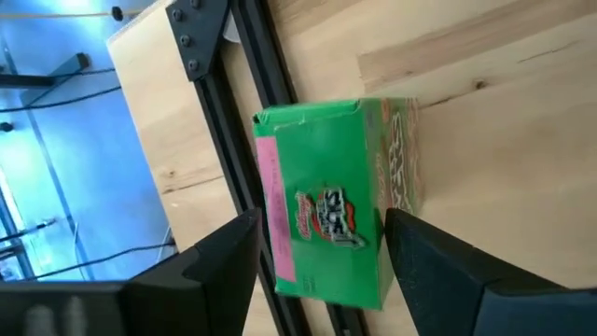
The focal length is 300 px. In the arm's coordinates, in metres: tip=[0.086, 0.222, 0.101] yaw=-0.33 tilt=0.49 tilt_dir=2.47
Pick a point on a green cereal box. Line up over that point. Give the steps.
Green cereal box: at (336, 200)
Spot straight below the gripper: (328, 223)
Gap right in the image ≈ 0.006 m
Gap up in the image ≈ 0.011 m
Image right, in the arm's axes = (cos(yaw), sin(yaw)) = (cos(-0.33), sin(-0.33)) = (0.946, -0.324)
Image up, in the arm's axes = (-sin(yaw), cos(yaw)) = (0.324, 0.946)
Move = gap right × image right + gap up × image up = 0.006 × (0.946, -0.324) + 0.011 × (0.324, 0.946) = (0.009, 0.008) m
New position = tip + move = (0.086, 0.222) + (0.009, 0.008) = (0.095, 0.230) m
Distance to move = √(0.009² + 0.008²) = 0.012 m
Lined up before moving (within 0.02 m)? 0.012 < 0.02, so yes
